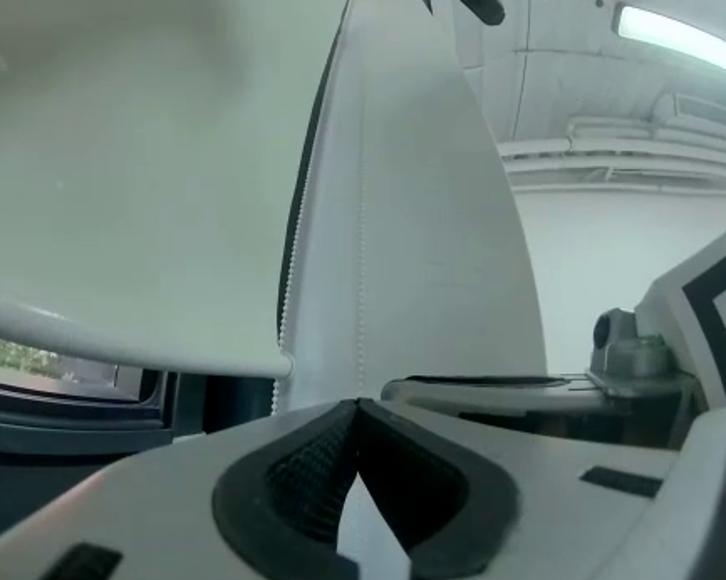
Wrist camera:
the surface at (564, 158) to the surface at (567, 185) straight line	0.32 meters
greater camera distance (the surface at (564, 158), the surface at (567, 185))	the surface at (567, 185)
the surface at (290, 264) observed depth	0.26 meters
foreground pick, the surface at (584, 284) vs the surface at (364, 166)	the surface at (364, 166)
3D dist the surface at (461, 57) to the surface at (488, 76)	0.23 meters
measured distance the surface at (290, 264) to the surface at (584, 284)	2.00 meters
depth of the surface at (488, 76)	1.22 meters
camera range to the surface at (461, 57)	1.13 meters
